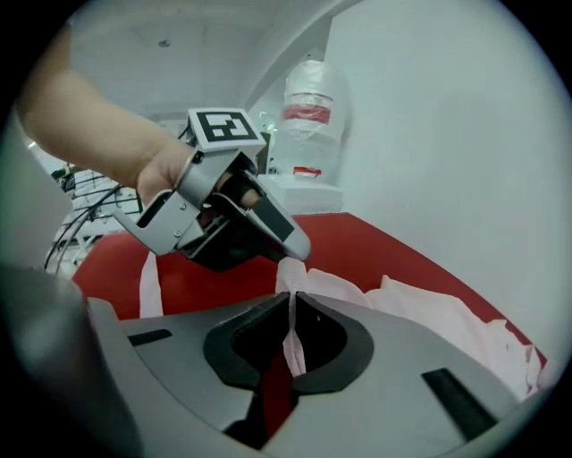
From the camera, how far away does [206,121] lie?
3.46 inches

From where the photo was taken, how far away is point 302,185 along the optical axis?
17.00 inches

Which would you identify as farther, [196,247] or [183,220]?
[196,247]

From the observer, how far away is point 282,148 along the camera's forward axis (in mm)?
446

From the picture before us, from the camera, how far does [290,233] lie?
0.405ft

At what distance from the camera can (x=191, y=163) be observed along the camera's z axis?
0.080m

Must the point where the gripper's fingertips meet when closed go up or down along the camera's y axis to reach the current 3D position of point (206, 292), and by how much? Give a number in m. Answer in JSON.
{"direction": "down", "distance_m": 0.028}

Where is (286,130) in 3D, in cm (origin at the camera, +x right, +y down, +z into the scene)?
(-2.1, -33.2, 40.6)

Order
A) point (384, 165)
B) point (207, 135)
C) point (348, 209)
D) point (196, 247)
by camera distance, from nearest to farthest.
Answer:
point (207, 135), point (196, 247), point (384, 165), point (348, 209)

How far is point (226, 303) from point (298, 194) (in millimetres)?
354

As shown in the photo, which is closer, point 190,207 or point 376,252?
point 190,207

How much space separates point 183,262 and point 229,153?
7.00 inches

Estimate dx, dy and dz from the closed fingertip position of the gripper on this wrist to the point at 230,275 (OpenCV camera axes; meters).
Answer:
(-0.079, 0.015, 0.064)

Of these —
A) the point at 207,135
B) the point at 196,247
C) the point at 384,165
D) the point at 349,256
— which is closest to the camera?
the point at 207,135

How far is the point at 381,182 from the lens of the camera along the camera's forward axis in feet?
1.338

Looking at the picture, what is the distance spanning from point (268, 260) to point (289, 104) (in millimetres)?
504

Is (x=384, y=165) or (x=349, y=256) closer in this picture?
(x=349, y=256)

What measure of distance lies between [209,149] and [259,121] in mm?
3992

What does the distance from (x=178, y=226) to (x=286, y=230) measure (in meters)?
0.089

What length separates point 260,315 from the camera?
7.1 cm

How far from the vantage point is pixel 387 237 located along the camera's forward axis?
37.5cm

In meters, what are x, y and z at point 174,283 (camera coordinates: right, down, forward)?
(-0.154, 0.074, 0.136)

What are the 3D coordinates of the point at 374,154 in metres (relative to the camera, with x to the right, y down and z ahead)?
(0.297, -0.261, 0.408)

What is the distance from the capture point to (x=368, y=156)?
431 millimetres

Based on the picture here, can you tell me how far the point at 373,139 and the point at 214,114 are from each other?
20.72 inches

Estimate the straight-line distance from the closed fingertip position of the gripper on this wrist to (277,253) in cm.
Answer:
4.1

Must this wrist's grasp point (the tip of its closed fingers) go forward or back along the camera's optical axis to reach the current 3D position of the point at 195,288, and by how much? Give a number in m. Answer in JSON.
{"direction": "forward", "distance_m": 0.033}
